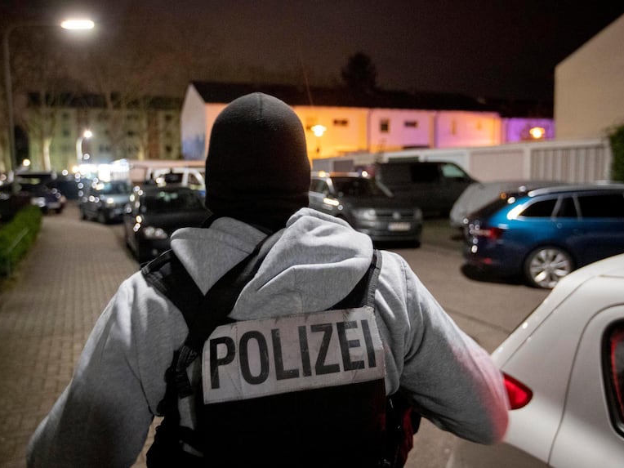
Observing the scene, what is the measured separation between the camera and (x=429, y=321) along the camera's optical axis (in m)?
1.48

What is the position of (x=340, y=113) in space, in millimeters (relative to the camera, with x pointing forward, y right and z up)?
(47104, 2360, 9839)

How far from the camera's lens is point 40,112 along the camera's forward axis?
1885 inches

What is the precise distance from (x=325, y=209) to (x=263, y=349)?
13630 mm

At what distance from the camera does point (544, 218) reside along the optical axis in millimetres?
9352

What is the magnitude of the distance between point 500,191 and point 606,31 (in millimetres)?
8768

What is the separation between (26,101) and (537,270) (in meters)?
41.8

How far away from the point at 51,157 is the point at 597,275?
84.9 metres

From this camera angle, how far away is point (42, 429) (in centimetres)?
137

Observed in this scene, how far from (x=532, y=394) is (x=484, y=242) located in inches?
309

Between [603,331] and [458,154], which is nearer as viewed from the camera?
[603,331]

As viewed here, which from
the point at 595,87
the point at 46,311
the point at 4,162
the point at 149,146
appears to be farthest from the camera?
the point at 149,146

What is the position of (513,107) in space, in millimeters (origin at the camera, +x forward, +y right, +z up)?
(60590, 21054, 13238)

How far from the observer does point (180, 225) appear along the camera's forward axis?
11739mm

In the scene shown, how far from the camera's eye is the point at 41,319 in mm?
7746

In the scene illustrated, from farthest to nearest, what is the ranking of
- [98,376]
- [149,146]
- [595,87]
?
[149,146] > [595,87] > [98,376]

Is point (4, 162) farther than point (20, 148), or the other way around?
point (20, 148)

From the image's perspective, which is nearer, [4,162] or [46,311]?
[46,311]

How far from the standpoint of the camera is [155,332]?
1.28 meters

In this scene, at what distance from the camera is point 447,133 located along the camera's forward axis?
5024cm

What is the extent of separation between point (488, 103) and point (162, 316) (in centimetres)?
6424

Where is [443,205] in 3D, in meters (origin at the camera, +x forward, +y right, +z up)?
(20.58, 4.66, 1.02)

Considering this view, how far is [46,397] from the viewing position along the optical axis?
502 cm
